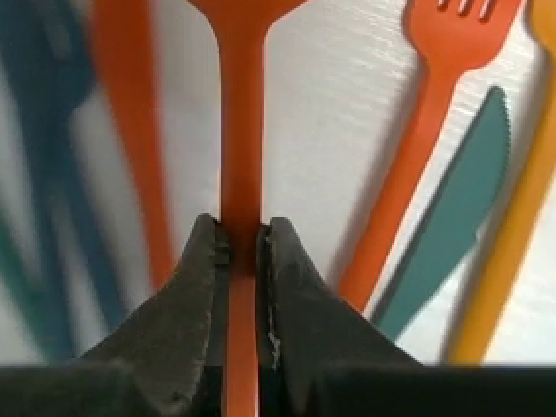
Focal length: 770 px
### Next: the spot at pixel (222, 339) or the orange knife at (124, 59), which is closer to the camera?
the spot at pixel (222, 339)

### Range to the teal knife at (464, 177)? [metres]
0.186 m

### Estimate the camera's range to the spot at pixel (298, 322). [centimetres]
9.4 cm

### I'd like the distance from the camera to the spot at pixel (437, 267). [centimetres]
19.7 cm

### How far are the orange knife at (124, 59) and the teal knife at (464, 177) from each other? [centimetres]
8.5 cm

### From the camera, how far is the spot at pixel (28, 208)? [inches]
7.5 in

